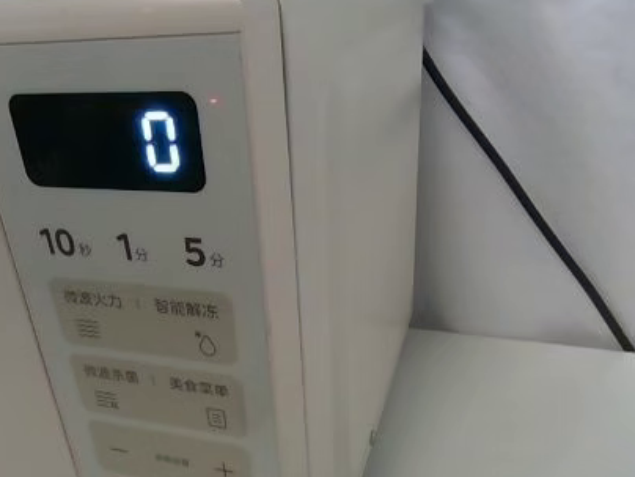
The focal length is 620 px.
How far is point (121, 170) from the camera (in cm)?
15.6
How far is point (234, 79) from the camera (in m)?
0.136
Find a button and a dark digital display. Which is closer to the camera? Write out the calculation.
Button: at (142, 452), depth ≈ 20.7 cm
Dark digital display: at (82, 140), depth ≈ 15.5 cm
Compare the depths: 15.5 < 20.7
Closer: dark digital display
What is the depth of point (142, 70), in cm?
14.1
